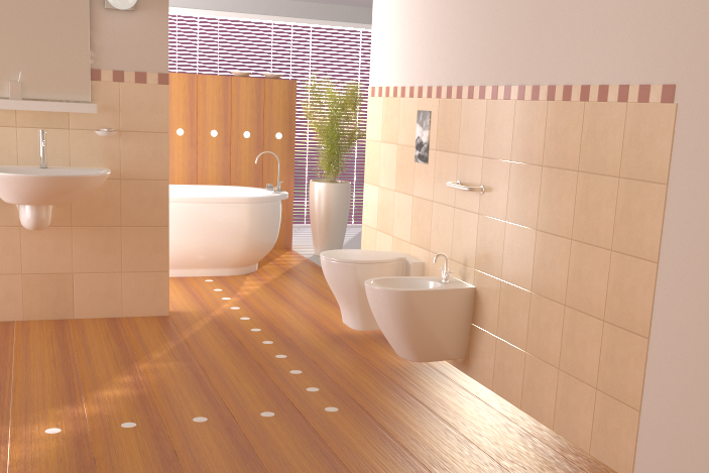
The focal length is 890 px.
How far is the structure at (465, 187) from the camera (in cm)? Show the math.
Opposite edges: (446, 182), (484, 190)
Actual size ≈ 19.0 cm
Size in the image = √((484 - 446)² + (190 - 182)²) = 39 px
Distance = focal length × actual size / size in the image = 890 × 19.0 / 39 = 433.6 cm
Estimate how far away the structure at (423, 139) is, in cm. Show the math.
Opposite edges: (424, 110), (421, 162)
Actual size ≈ 28.2 cm
Size in the image = √((424 - 421)² + (162 - 110)²) = 52 px
Distance = focal length × actual size / size in the image = 890 × 28.2 / 52 = 482.7 cm
